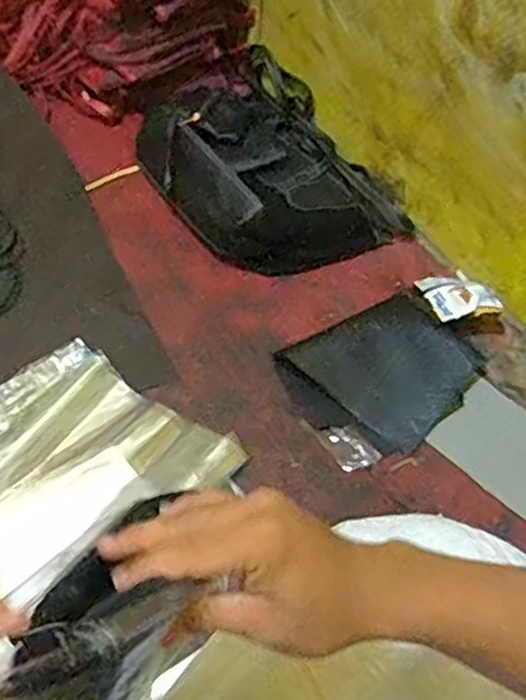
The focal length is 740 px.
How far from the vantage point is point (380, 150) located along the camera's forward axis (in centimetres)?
116.8

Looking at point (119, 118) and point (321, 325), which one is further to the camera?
point (119, 118)

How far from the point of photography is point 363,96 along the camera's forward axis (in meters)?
1.141

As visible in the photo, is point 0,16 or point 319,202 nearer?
point 319,202

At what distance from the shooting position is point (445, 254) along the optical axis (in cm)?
112.4

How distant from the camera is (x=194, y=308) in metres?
1.008

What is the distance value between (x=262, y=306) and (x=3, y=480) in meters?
0.421

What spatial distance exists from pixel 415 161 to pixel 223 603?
2.918 feet

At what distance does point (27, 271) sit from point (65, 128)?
0.467 metres

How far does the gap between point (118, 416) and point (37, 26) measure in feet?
2.518

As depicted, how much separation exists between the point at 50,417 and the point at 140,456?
0.396ft

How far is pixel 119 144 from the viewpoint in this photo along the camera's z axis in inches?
53.36

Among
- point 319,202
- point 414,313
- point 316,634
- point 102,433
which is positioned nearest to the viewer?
point 316,634

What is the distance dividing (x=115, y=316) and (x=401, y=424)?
1.317 feet

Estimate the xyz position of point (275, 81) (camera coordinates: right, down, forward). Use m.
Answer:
(0.022, -0.478, 1.325)

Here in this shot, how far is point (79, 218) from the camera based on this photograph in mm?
1090

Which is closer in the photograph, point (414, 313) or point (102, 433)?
point (102, 433)

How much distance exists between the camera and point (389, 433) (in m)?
0.917

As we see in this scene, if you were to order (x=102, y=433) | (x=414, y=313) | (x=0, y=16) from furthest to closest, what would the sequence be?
(x=0, y=16)
(x=414, y=313)
(x=102, y=433)

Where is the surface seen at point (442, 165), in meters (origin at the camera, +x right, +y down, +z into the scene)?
(0.254, -0.261, 1.061)

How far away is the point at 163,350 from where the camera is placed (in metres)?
0.965

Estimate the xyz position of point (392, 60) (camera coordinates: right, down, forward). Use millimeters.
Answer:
(182, -407, 1050)

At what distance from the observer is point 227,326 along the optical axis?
99.5 centimetres
